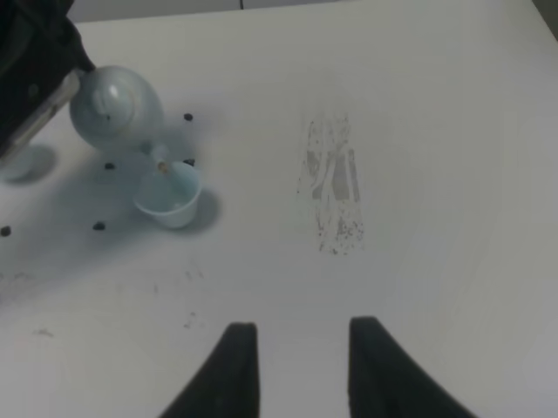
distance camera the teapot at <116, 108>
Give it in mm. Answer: 390 millimetres.
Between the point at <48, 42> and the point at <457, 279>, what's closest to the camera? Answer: The point at <48, 42>.
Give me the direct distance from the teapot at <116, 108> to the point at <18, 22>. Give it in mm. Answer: 87 millimetres.
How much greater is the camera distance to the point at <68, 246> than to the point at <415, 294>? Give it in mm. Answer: 62 millimetres.
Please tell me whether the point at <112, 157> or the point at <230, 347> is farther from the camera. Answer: The point at <112, 157>.
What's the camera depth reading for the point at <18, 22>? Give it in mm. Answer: 322 millimetres.
